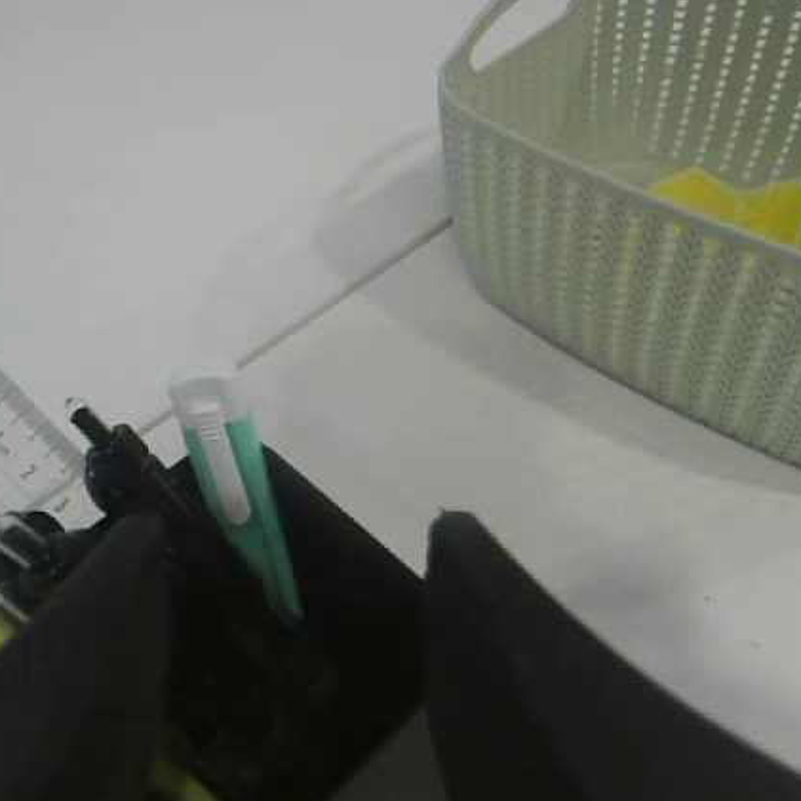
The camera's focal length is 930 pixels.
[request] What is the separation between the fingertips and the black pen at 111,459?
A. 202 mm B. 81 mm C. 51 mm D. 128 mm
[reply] B
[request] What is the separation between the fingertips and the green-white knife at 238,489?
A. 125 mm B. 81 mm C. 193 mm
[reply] B
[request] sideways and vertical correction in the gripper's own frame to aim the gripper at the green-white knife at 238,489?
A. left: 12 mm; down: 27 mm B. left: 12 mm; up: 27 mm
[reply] A
